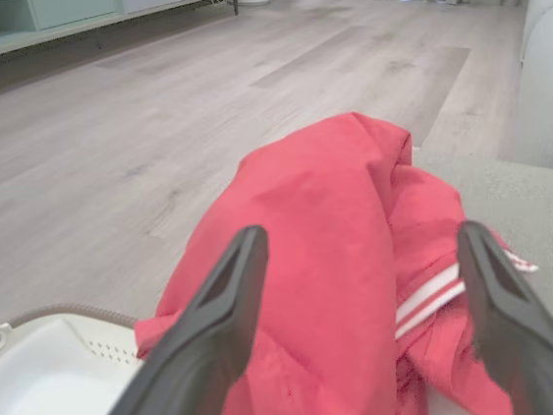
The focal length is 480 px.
deeper of the spot at (158,102) and the spot at (230,216)	the spot at (158,102)
the spot at (250,81) z distance from camera	1.9 m
dist the spot at (318,281) to the spot at (158,102)	1.6 m
the spot at (362,339) range from camera	0.2 m
the spot at (138,4) distance from lens	2.3 m
depth to the spot at (318,281)	0.2 m
